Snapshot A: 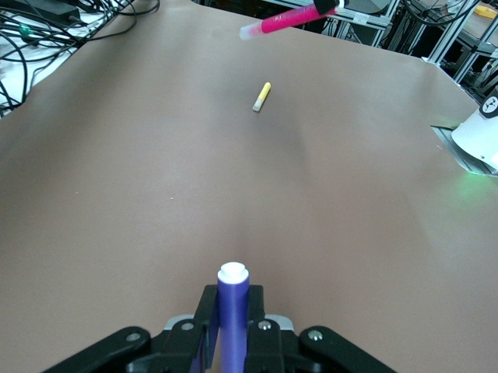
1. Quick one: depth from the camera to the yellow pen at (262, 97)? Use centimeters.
72.8
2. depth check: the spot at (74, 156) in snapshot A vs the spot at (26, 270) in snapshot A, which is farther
spot at (74, 156) in snapshot A
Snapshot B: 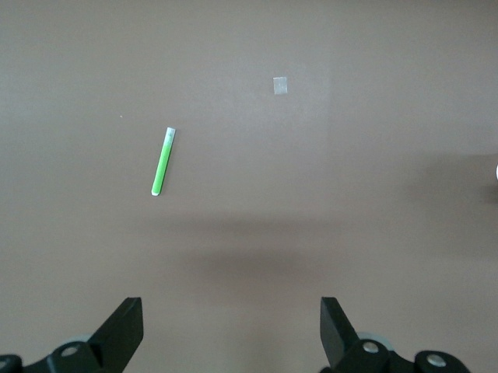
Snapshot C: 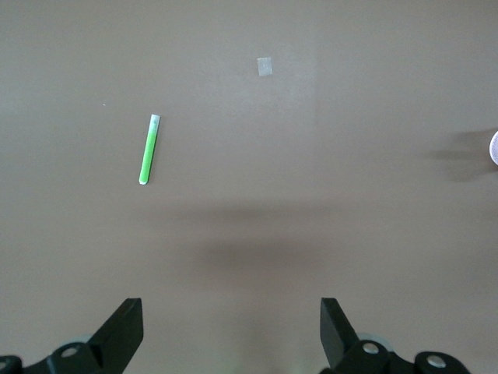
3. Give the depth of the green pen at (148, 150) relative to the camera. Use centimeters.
55.5
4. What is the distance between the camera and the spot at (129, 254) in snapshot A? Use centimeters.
38.4
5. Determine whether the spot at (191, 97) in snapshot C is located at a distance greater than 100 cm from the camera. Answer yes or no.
no
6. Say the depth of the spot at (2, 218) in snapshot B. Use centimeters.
59.3
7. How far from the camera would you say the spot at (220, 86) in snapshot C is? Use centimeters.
54.0
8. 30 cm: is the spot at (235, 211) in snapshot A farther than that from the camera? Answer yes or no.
yes
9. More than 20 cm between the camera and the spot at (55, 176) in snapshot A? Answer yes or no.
yes
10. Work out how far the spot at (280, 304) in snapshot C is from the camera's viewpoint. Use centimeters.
60.8
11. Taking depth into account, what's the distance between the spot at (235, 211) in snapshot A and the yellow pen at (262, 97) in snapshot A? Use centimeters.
36.7
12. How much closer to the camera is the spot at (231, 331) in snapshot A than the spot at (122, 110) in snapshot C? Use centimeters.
40.6
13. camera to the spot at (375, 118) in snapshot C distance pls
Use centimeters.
54.3
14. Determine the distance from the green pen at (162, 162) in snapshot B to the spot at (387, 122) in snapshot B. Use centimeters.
42.2
